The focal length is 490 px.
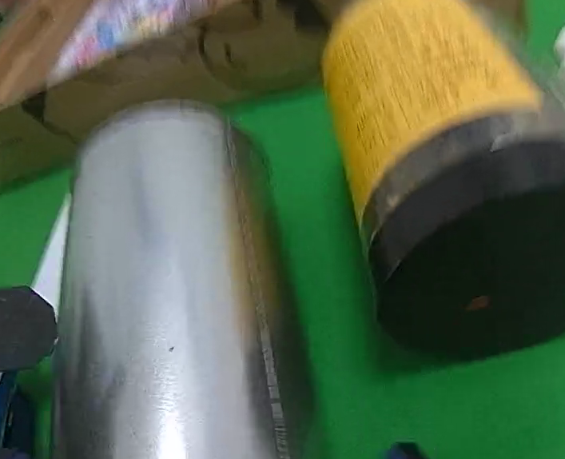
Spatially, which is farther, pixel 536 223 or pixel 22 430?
pixel 22 430

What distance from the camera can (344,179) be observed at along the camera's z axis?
0.245 meters

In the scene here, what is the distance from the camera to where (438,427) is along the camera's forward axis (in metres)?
0.161

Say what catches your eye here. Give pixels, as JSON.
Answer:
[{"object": "large cylindrical can", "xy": [180, 341]}, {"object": "yellow label", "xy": [435, 77]}]

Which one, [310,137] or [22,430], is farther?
[310,137]

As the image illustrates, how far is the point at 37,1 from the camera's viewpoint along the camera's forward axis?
1.595 feet

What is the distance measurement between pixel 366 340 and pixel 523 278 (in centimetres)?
7.8

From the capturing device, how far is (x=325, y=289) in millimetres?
213

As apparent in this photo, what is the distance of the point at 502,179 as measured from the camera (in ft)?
0.357

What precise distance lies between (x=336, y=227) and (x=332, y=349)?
0.059 metres

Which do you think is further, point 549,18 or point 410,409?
point 549,18

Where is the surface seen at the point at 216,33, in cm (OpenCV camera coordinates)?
(-3.7, -12.5, 29.4)

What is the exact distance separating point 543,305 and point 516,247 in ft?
0.122

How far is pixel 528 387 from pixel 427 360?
0.041 m

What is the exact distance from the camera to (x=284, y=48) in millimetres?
300

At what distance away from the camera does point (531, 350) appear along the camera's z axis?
0.537 feet

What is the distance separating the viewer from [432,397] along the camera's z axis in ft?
0.554

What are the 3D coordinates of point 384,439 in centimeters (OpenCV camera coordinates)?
(3.9, 7.4, 16.6)
